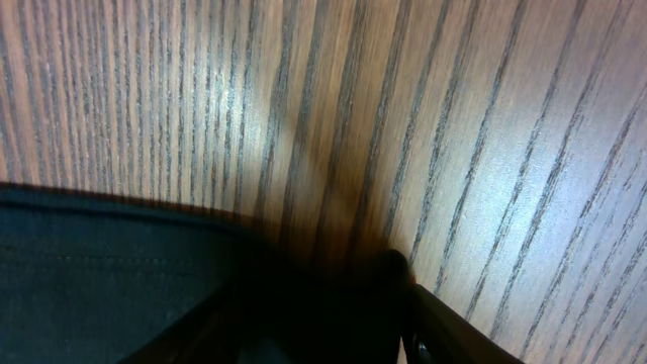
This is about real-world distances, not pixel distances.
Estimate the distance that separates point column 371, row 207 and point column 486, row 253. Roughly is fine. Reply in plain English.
Straight-line distance, point column 371, row 207 to point column 486, row 253: 3 cm.
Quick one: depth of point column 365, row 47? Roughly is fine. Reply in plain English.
Point column 365, row 47 lies at roughly 8 cm from the camera.
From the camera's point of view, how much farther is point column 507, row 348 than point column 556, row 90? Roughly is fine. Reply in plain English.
The camera's distance to point column 507, row 348 is greater than its distance to point column 556, row 90 by 2 cm.
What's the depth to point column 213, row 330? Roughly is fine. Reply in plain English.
The camera sees point column 213, row 330 at a depth of 7 cm.
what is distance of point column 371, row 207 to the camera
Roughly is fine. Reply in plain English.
The range from the camera to point column 371, row 207 is 9 cm.
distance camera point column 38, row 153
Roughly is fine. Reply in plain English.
The range from the camera to point column 38, row 153 is 9 cm.
